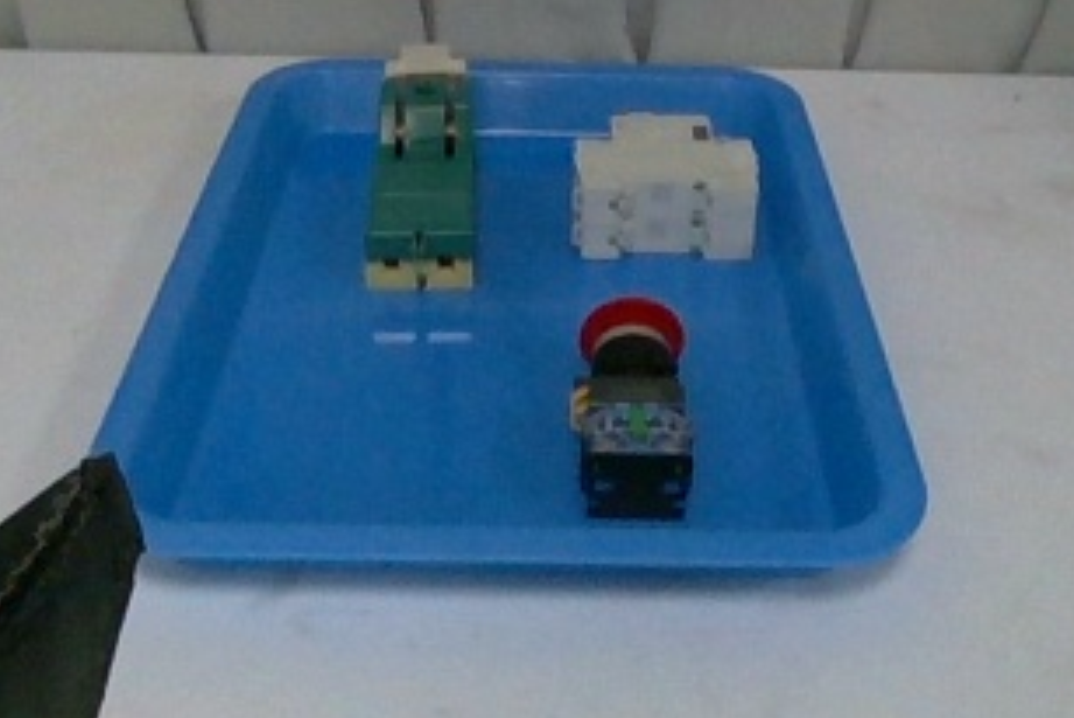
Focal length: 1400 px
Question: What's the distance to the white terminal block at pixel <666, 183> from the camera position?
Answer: 22.9 inches

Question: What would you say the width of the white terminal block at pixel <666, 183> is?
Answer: 3.0 inches

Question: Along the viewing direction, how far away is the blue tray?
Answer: 20.1 inches

